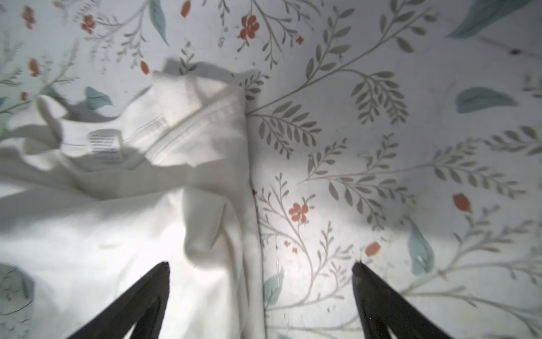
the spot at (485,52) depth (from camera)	0.09 meters.
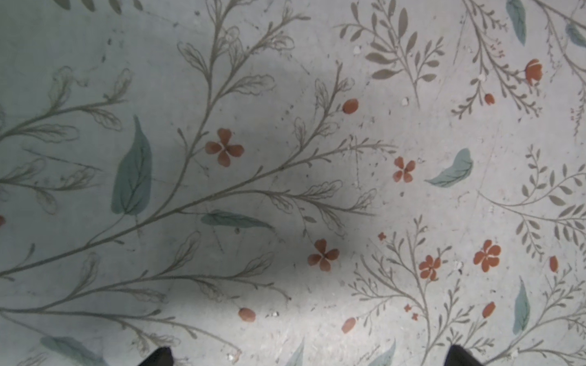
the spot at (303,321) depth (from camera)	0.12 meters.
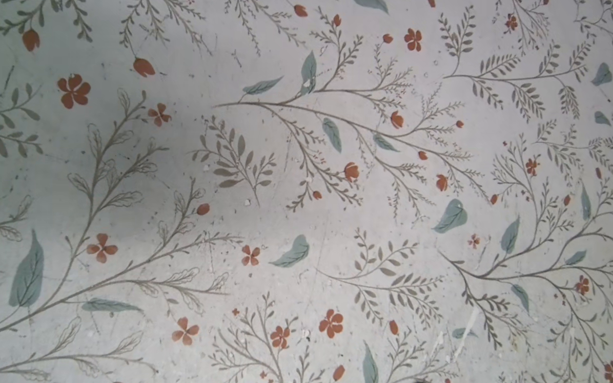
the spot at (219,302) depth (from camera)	0.19 meters.
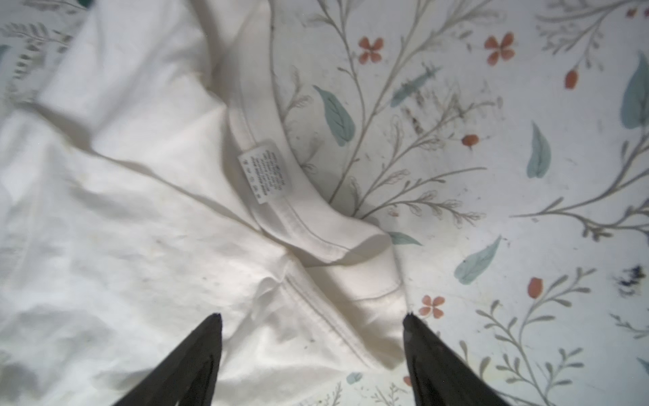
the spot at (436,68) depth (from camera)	0.12 meters.
